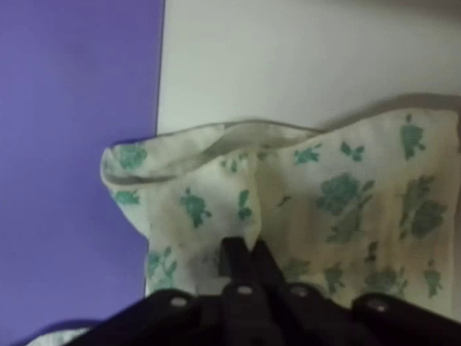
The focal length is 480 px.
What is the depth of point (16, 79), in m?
0.196
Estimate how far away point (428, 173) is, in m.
0.185
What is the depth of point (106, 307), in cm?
22.2
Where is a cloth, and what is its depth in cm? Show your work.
Position in the image: (352, 205)
Endpoints: (109, 189), (453, 213)
Size in pixels = √((453 − 109)² + (213 − 189)²) = 345 px
Physical size ≈ 13.9 cm
Distance = focal length × physical size ÷ size in pixels = 480 × 13.9 ÷ 345 = 19.3 cm
